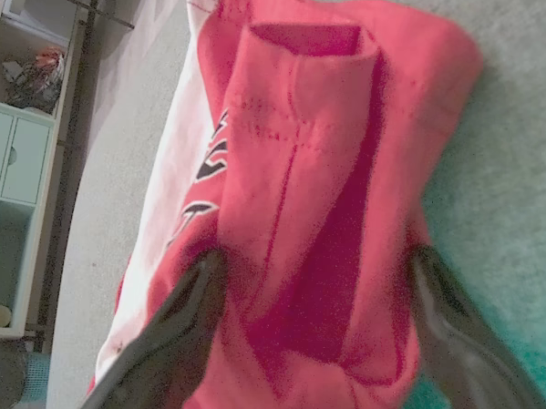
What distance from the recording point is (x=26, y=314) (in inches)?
69.91

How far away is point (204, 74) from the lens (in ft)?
0.556

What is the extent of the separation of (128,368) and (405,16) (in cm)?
9.0

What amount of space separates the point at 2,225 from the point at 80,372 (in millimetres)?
1800

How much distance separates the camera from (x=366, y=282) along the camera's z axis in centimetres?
9.7

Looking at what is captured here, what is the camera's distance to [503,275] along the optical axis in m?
0.088

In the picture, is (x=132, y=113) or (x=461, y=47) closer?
(x=461, y=47)

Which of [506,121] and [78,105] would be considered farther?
[78,105]

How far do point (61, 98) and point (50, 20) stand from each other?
0.412 meters

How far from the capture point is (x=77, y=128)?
224.7cm

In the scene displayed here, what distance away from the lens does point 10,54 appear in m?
2.197

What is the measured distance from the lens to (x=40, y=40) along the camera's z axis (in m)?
2.145

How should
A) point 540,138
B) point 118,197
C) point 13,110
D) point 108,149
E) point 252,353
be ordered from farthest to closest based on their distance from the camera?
point 13,110
point 108,149
point 118,197
point 252,353
point 540,138

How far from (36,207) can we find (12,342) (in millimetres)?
528

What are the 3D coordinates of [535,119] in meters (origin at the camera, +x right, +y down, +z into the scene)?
(0.053, -0.017, 0.086)

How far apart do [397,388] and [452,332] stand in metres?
0.023

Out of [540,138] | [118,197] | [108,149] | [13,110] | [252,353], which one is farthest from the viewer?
[13,110]

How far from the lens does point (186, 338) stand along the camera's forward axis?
8.4cm

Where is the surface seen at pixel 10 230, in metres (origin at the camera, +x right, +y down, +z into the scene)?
(-1.051, 0.104, 1.887)

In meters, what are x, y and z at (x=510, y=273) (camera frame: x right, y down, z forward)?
(0.048, 0.014, 0.087)

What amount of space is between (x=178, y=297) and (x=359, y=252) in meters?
0.039

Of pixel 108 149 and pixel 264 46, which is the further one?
pixel 108 149

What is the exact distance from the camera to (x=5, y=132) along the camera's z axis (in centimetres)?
195.5
